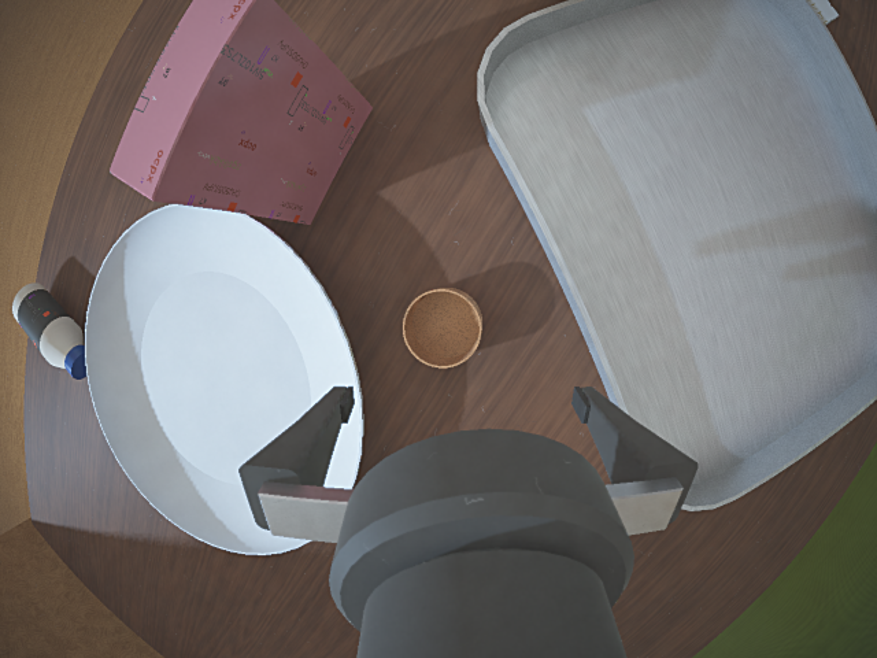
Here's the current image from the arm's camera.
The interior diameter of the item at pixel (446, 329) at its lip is 0.04 m.
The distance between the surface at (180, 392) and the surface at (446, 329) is 0.22 m.
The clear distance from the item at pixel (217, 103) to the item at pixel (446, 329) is 0.09 m.
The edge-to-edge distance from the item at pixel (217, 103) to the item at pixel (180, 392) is 0.01 m.
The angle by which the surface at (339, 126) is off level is 90°.
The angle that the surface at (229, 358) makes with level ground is 0°.
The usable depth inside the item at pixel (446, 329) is 0.02 m.
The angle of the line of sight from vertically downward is 12°.
